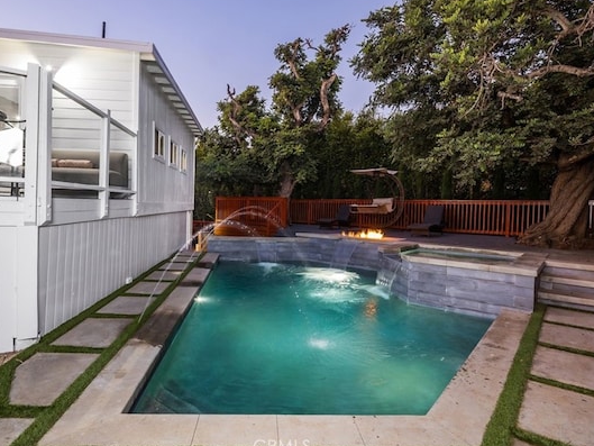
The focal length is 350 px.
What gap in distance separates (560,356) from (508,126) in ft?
19.6

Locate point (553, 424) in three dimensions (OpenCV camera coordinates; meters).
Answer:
(1.61, 1.26, 2.22)

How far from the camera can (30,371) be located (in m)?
2.80

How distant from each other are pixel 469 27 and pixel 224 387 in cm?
663

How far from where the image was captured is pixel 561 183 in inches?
329

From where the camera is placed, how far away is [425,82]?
26.9 feet

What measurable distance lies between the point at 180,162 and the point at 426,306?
25.1ft

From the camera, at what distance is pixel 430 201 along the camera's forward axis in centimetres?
1290

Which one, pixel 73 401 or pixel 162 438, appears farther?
pixel 73 401

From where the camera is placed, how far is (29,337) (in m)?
3.29

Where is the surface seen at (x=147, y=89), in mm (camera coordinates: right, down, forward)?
(-2859, -2564, 6754)

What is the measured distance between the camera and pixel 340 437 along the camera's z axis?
206cm

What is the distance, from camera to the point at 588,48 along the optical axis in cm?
657

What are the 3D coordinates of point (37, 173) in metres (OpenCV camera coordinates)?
(-2.36, -0.45, 3.23)

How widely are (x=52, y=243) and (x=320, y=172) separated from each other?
1454 centimetres

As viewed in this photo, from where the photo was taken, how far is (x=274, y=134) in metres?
15.0

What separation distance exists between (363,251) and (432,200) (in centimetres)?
551

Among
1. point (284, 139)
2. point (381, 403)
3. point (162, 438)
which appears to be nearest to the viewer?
point (162, 438)

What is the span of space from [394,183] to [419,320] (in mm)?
10349

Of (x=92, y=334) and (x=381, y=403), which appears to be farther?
(x=92, y=334)

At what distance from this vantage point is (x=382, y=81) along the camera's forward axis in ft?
28.8

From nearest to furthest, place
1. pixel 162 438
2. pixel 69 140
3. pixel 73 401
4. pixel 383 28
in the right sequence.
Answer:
1. pixel 162 438
2. pixel 73 401
3. pixel 69 140
4. pixel 383 28

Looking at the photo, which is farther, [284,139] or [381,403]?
[284,139]
